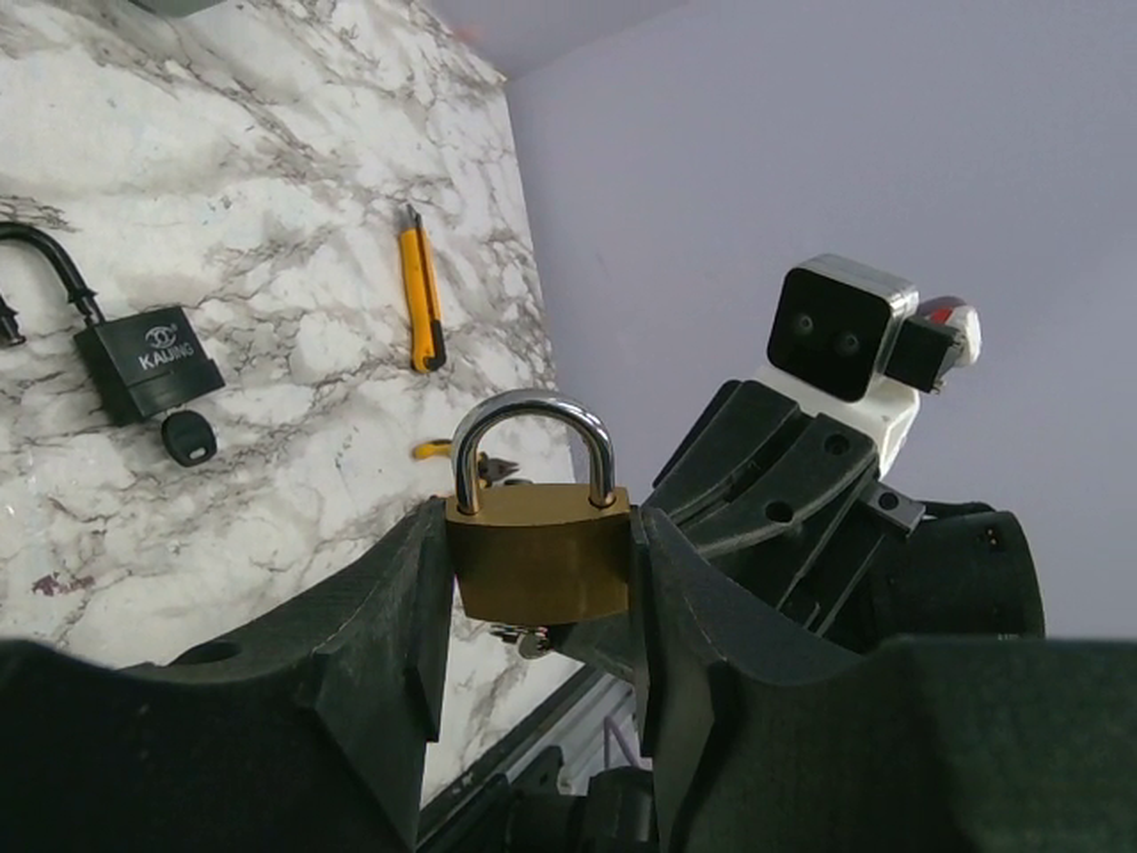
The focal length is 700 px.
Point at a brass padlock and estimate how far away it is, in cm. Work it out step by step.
Pixel: (539, 550)
Edges: (446, 508), (629, 508)
Apparent size = 629 − 446 = 183 px
Real size ≈ 3.6 cm
Depth = focal length × real size / apparent size = 700 × 3.6 / 183 = 13.8 cm
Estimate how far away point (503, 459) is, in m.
0.687
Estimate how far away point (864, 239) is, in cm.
73.5
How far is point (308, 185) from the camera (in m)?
0.497
